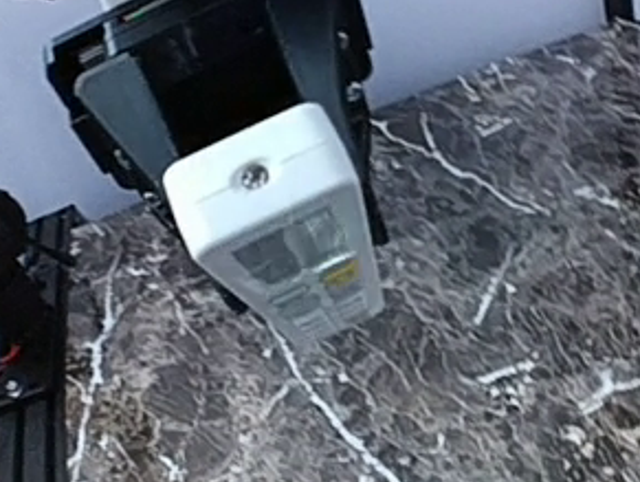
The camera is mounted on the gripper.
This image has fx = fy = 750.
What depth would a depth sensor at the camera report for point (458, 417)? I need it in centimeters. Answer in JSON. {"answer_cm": 46.8}
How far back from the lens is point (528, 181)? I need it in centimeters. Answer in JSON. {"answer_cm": 64.3}
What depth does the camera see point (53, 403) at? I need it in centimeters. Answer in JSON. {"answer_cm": 59.0}
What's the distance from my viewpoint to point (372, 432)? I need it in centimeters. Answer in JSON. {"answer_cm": 48.0}
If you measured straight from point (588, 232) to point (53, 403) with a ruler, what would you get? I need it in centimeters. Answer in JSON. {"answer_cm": 45.4}
